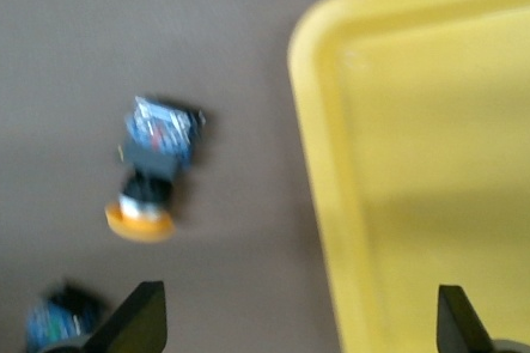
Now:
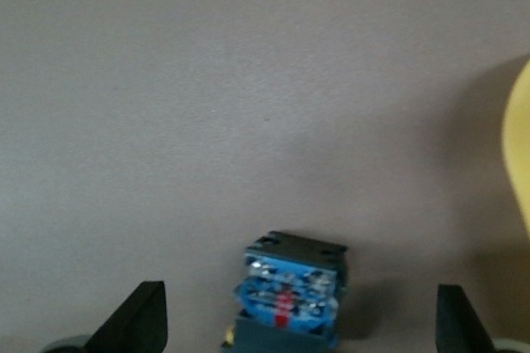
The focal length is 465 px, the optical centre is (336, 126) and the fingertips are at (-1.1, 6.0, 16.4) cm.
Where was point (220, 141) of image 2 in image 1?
[129, 32]
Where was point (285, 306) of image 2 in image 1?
[157, 138]
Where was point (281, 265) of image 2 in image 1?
[157, 111]
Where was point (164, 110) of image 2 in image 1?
[92, 8]
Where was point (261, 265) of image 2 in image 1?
[144, 109]
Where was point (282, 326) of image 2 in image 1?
[155, 150]
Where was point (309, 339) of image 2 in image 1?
[170, 160]
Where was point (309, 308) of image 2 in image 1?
[172, 141]
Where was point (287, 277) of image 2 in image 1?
[160, 120]
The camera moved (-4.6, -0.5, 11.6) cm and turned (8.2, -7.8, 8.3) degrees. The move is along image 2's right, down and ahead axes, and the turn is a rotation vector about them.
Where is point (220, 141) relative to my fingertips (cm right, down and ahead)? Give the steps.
In image 1: (129, 32)
Lens distortion: small, but the point shifts too little to triangulate reliably
Estimated depth ≈ 19.3 cm
Right of the camera = (x - centre x) × depth / focal length = (220 - 336) × 19.3 / 465 = -4.8 cm
Down from the camera = (y - centre y) × depth / focal length = (141 - 126) × 19.3 / 465 = 0.6 cm
From the fingertips = (right, down, depth) - fingertips = (-4.8, 0.6, 19.3) - (-1.1, 6.0, 16.4) = (-3.7, -5.4, 2.9) cm
Is that point where the fingertips would close? no
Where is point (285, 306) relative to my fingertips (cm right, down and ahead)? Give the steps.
In image 1: (157, 138)
Lens distortion: small
Without the rotation = (157, 138) rotated by (-8.2, 7.8, -8.3) degrees = (232, 224)
Disparity in y = 224 - 306 = -82 px
Pixels from centre = 224 - 126 = 98 px
Depth = (focal length × move down - pixels from centre × move ahead) / disparity = (465 × (-0.5) - 98 × 11.6) / (-82) = (-232.5 - 1136.8) / (-82) = -1369.3 / (-82) = 16.7 cm
Right of the camera = (x - centre x) × depth / focal length = (285 - 336) × 16.7 / 465 = -1.8 cm
Down from the camera = (y - centre y) × depth / focal length = (306 - 126) × 16.7 / 465 = 6.5 cm
From the fingertips = (right, down, depth) - fingertips = (-1.8, 6.5, 16.7) - (-1.1, 6.0, 16.4) = (-0.7, 0.5, 0.3) cm
Is that point where the fingertips would close? yes
